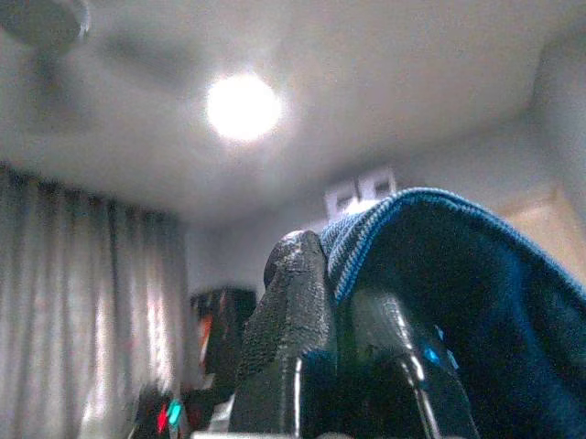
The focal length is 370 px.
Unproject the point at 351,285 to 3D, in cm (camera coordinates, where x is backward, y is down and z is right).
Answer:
(-6.9, 1.2, 1.0)

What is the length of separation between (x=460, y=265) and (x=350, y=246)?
0.026 metres

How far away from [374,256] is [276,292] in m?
0.021

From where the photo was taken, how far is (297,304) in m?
0.063

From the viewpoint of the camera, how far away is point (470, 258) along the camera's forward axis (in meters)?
0.079

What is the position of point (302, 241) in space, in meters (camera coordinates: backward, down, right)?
(-0.077, 0.005, 0.001)

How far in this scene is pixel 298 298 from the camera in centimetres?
6.4

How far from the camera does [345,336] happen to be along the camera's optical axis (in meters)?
0.064

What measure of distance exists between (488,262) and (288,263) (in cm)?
4.5

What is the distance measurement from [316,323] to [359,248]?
1.8 centimetres

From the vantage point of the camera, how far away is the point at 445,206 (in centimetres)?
7.7

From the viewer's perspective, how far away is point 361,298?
67 millimetres

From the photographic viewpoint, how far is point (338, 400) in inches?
2.38

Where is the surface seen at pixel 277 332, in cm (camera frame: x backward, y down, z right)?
(-6.0, 1.8, -0.3)

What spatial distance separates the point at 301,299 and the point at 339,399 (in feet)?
0.056

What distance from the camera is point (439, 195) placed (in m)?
0.079

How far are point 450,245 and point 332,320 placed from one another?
0.107ft

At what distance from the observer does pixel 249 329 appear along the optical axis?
0.067 m
